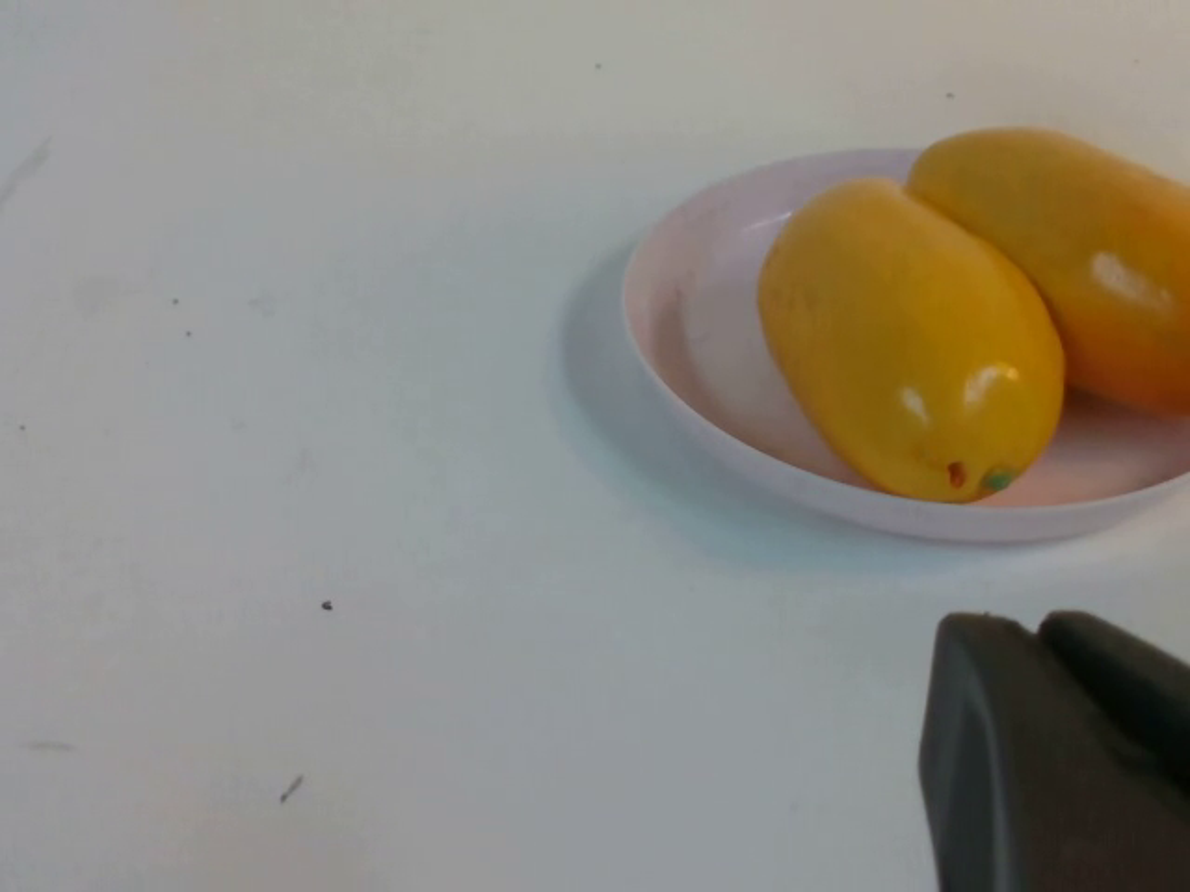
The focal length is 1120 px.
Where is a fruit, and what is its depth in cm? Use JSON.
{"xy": [915, 344], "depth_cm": 26.2}
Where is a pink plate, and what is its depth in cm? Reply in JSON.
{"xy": [1112, 459], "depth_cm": 29.4}
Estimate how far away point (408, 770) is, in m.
0.24
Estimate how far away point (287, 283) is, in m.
0.38
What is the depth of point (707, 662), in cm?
26.1
